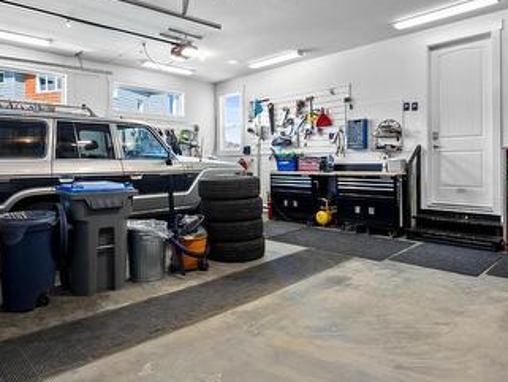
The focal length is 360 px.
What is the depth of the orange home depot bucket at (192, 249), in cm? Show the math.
Edge pixels: (193, 234), (193, 270)
True span ≈ 39.4 cm
Span in the image = 270 − 234 = 36 px
Depth = focal length × true span ÷ span in the image = 360 × 39.4 ÷ 36 = 394.0 cm
